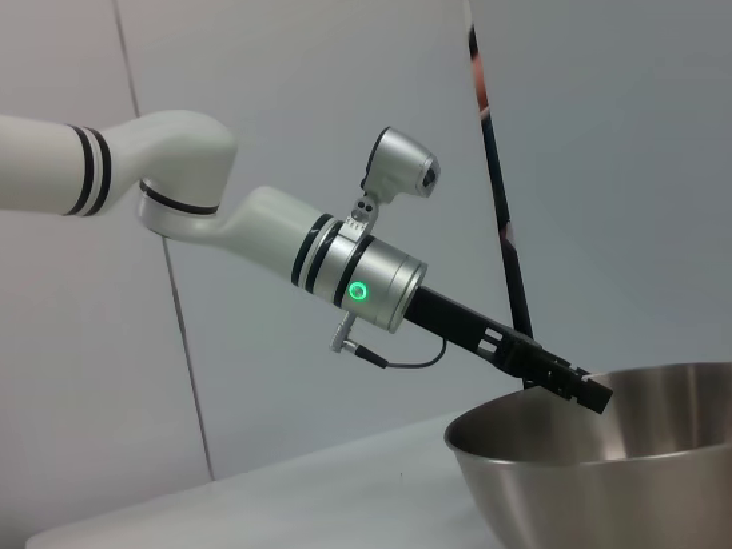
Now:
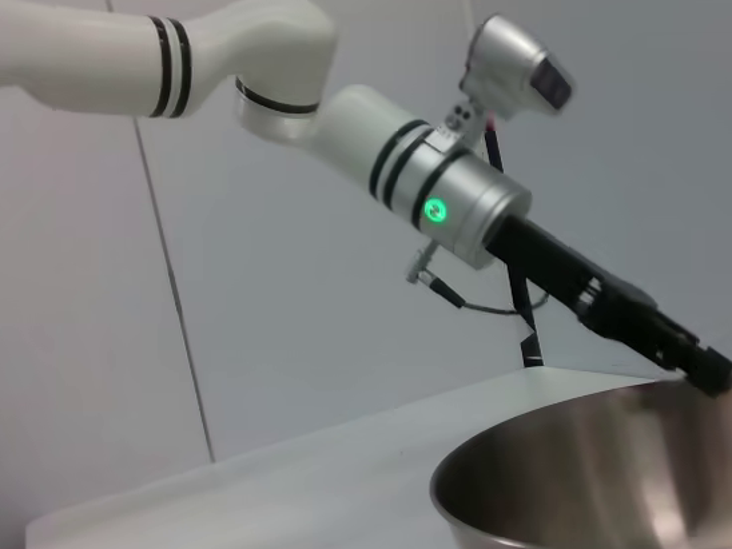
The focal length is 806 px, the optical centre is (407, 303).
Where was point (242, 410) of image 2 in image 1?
[243, 429]
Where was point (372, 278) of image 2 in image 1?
hidden
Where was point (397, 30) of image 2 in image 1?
[404, 56]
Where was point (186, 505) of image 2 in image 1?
[186, 524]
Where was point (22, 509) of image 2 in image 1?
[21, 525]
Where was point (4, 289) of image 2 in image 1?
[11, 305]
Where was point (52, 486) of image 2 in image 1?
[53, 503]
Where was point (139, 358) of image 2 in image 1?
[142, 376]
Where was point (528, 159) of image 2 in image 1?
[531, 185]
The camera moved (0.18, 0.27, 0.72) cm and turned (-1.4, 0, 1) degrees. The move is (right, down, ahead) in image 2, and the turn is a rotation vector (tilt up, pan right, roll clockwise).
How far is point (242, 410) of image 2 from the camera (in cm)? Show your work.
Same point in image 1: (243, 429)
Lens distortion: small
Without the rotation = (243, 429) rotated by (1.4, 0, -1) degrees = (246, 412)
Parallax in x = 246 - 242 = 4 px, too small to triangulate
Depth ≈ 90.6 cm
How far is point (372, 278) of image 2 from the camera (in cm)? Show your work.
Same point in image 1: hidden, so can't triangulate
Depth ≈ 96.7 cm
